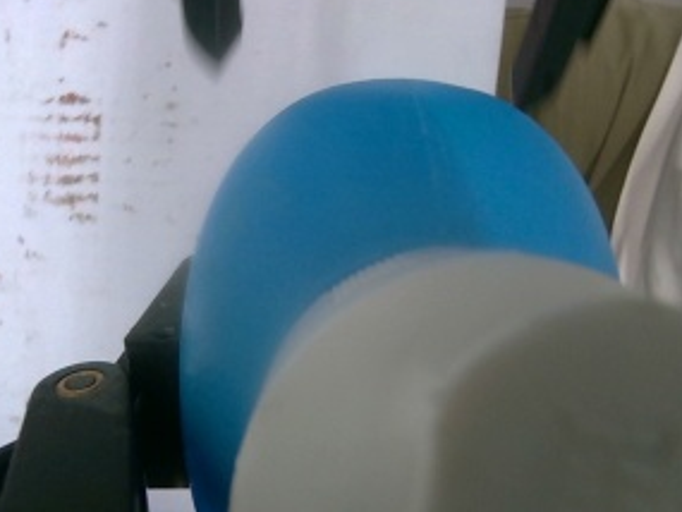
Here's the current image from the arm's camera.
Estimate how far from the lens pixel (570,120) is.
40.6 cm.

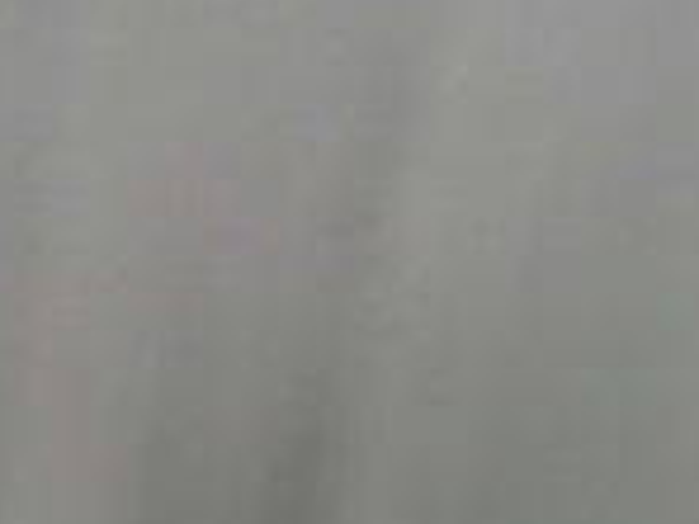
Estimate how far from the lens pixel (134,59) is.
18.2 cm.

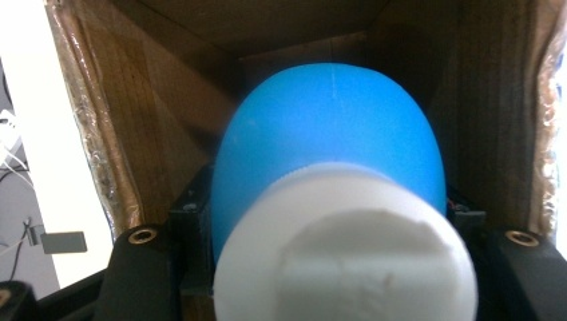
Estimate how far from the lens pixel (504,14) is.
6.3 cm.

